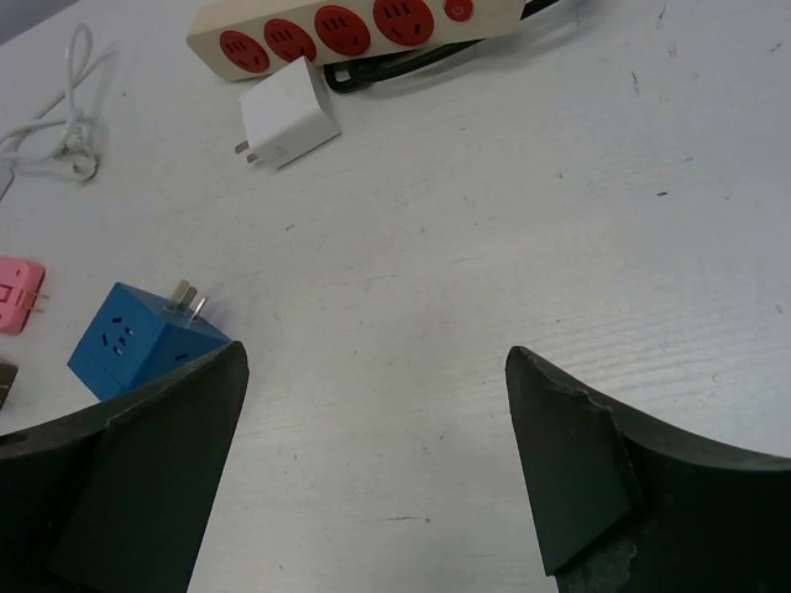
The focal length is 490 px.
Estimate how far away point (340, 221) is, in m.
0.312
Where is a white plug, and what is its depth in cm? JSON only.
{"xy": [287, 114], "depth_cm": 31.2}
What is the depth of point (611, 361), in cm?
22.9
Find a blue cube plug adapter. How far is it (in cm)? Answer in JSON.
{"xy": [142, 340], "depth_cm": 26.8}
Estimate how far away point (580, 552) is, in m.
0.092
